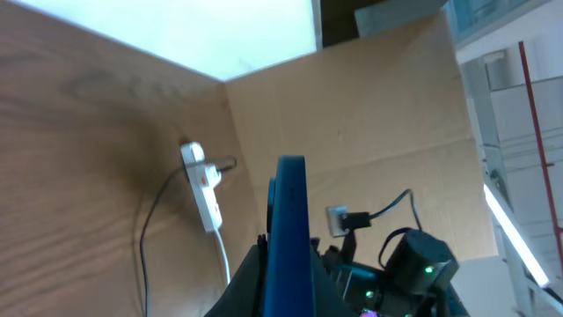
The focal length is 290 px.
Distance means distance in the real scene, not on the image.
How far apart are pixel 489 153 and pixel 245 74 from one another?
286.3 cm

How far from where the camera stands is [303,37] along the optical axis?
79.3 centimetres

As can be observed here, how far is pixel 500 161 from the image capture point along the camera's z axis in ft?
8.707

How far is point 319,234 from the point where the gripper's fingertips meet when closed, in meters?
0.964

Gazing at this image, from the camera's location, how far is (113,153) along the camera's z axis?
1.446 ft

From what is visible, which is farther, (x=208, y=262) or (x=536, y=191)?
(x=536, y=191)

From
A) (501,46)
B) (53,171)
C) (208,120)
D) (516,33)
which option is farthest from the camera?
(501,46)

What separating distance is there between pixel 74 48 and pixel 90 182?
0.201m

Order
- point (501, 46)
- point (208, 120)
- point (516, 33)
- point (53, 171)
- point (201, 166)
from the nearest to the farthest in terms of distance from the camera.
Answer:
1. point (53, 171)
2. point (201, 166)
3. point (208, 120)
4. point (516, 33)
5. point (501, 46)

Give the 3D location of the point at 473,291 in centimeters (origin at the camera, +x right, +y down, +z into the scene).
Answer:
(210.2, 146.5, 313.1)

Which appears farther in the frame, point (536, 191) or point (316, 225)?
point (536, 191)

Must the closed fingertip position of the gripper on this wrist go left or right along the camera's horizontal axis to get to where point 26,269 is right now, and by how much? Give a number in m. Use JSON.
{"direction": "left", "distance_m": 0.260}

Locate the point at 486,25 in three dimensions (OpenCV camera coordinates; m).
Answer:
(1.531, -1.006, 2.132)

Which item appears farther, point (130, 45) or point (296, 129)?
point (296, 129)

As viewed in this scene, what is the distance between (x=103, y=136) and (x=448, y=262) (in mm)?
502

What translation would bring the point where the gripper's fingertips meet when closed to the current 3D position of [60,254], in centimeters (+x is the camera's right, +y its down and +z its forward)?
(-25.5, 7.6, 22.9)

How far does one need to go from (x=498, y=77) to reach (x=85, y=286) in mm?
3322

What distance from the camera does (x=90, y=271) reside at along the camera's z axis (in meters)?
0.355

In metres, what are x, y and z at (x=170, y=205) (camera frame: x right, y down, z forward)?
(-0.221, 0.091, 0.554)

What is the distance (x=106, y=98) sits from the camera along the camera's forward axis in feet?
1.499

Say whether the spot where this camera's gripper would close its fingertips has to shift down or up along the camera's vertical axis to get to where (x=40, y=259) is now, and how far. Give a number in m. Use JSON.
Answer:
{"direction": "down", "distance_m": 0.074}

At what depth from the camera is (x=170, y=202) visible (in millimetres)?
557

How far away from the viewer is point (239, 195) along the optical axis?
3.052 ft

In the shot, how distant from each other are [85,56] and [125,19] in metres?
0.085

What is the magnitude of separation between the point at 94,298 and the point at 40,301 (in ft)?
0.218

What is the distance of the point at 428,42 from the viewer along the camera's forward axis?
0.883 meters

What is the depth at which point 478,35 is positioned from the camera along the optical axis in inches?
87.88
